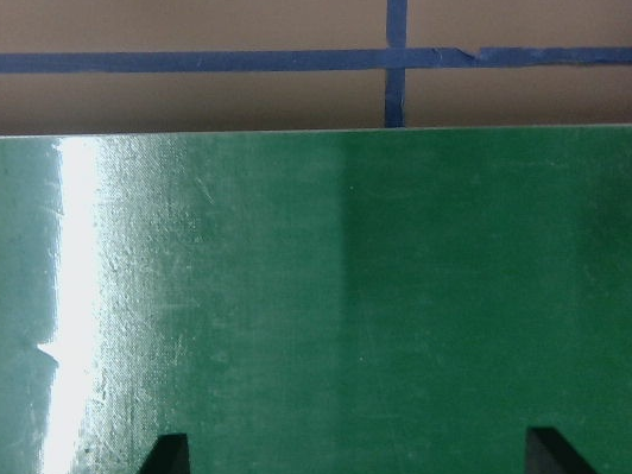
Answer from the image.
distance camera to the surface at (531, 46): 279 mm
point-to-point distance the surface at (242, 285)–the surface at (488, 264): 100 mm
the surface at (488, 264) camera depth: 223 mm
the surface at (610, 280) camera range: 222 mm
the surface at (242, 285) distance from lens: 227 mm
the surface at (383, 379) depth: 227 mm
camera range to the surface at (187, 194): 224 mm
